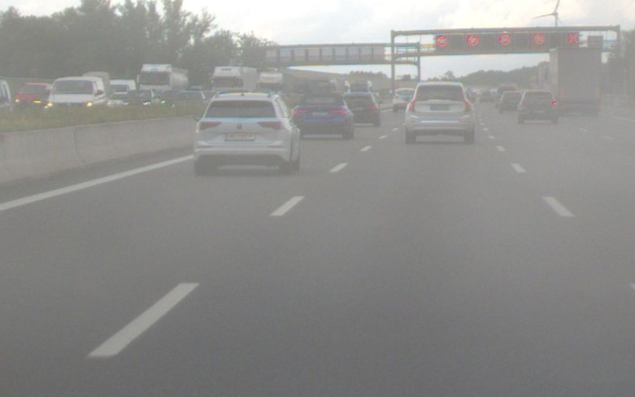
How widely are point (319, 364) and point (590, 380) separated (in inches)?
67.2

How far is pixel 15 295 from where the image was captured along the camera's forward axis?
2080cm

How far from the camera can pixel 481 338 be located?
669 inches

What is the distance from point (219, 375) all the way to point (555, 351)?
2.26m

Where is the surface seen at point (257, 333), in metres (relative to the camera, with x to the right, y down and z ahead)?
(-0.38, 0.84, 17.55)

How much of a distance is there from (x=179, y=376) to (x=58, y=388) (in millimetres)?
870

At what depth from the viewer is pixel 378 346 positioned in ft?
54.5

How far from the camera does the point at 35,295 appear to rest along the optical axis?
2082 centimetres

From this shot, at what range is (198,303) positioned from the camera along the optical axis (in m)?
20.0

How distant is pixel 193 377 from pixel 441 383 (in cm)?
136

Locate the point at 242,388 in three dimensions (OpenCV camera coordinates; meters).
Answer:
(-0.38, 0.96, 14.30)

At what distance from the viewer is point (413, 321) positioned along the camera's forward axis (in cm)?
1834

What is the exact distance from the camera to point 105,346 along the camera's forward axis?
16965mm

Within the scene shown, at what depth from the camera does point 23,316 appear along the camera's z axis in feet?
61.9

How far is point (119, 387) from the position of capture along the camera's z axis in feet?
47.4

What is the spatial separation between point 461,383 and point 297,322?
387 centimetres

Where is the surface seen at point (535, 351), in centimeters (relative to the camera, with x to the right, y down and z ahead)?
(128, 89, 1629)
